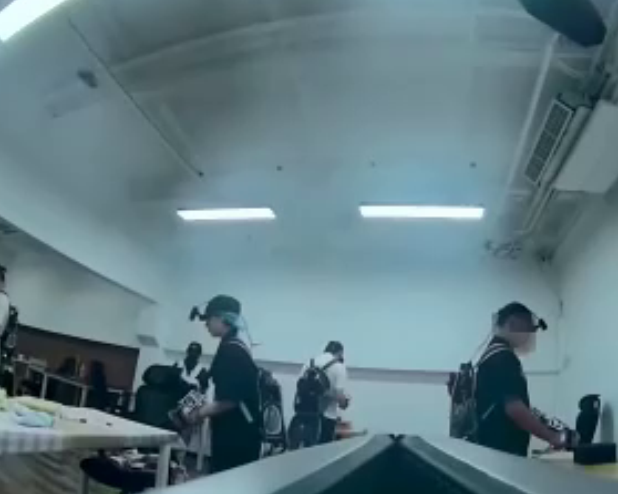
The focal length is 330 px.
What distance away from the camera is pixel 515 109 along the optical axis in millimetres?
2487

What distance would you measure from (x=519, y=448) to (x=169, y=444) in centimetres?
203.6

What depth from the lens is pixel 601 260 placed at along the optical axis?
2.54 meters

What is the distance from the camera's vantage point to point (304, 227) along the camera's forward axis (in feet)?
16.53

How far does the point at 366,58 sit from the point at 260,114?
4.045 feet

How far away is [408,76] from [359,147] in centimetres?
99.0

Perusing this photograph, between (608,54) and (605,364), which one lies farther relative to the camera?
(605,364)

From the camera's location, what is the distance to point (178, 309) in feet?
17.80

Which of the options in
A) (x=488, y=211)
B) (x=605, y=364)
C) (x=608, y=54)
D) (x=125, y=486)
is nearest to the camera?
(x=608, y=54)

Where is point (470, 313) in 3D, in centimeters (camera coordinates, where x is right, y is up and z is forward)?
(211.5, -88.9, 400.2)

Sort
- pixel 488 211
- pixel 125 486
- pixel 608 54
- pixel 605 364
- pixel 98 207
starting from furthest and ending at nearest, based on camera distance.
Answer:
pixel 98 207 → pixel 488 211 → pixel 605 364 → pixel 125 486 → pixel 608 54

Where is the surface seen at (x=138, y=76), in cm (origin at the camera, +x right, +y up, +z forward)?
(-168.8, 160.7, 305.3)

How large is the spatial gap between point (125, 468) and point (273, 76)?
124.71 inches

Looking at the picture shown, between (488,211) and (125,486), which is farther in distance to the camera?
(488,211)

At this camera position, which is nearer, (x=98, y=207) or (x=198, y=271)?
(x=98, y=207)

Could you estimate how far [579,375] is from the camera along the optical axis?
2786 mm

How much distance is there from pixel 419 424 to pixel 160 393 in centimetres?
306.9

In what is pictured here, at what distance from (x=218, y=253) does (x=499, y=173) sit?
14.175 ft

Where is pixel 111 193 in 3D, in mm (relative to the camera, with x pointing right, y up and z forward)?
(-2688, 724, 4482)

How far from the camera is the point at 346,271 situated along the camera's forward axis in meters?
4.78

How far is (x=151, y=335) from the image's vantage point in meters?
5.42

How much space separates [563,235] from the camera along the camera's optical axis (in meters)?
3.48

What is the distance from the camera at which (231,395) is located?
5.406ft
